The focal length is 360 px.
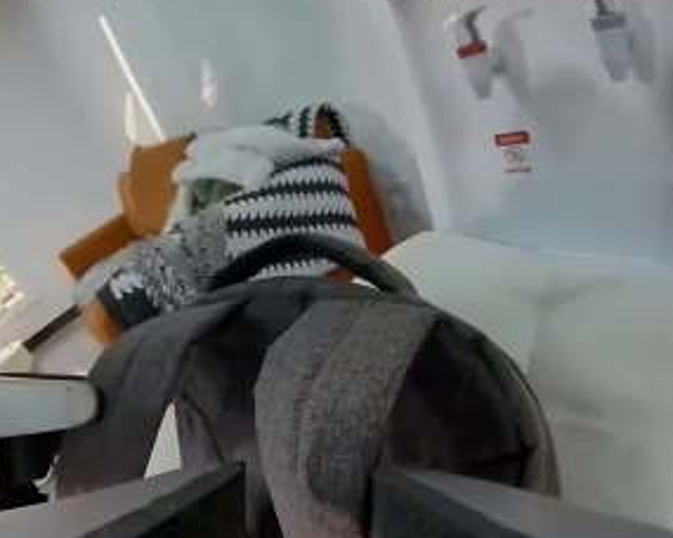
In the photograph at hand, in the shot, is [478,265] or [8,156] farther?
[8,156]

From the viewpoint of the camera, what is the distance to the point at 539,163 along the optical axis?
1.027 ft

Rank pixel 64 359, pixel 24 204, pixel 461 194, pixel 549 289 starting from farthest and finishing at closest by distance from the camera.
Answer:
1. pixel 24 204
2. pixel 64 359
3. pixel 461 194
4. pixel 549 289

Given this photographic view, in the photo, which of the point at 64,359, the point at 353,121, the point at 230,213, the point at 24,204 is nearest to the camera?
the point at 230,213

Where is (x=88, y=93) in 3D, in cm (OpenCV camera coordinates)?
(-145.2, -108.0, 172.4)

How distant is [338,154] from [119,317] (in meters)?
0.536

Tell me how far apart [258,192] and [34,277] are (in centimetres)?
251.0

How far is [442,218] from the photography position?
394mm

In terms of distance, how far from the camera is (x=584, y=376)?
0.679 feet

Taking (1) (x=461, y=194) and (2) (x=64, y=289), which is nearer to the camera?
(1) (x=461, y=194)

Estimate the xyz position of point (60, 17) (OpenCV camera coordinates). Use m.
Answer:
(-1.492, -1.440, 1.421)

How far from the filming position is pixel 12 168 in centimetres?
186.0

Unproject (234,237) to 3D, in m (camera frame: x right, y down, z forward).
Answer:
(-0.169, -0.054, 0.579)

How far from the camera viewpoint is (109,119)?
1.723m

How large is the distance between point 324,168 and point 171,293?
395 millimetres

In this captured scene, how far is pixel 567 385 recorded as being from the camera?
212 mm

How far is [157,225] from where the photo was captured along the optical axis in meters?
1.317

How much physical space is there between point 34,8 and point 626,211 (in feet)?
10.072

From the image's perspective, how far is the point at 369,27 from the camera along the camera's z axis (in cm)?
61.8

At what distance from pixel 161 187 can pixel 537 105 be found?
1234 mm

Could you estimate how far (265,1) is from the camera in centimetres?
71.8

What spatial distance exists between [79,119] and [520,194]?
283.3 cm

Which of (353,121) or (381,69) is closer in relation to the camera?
(381,69)
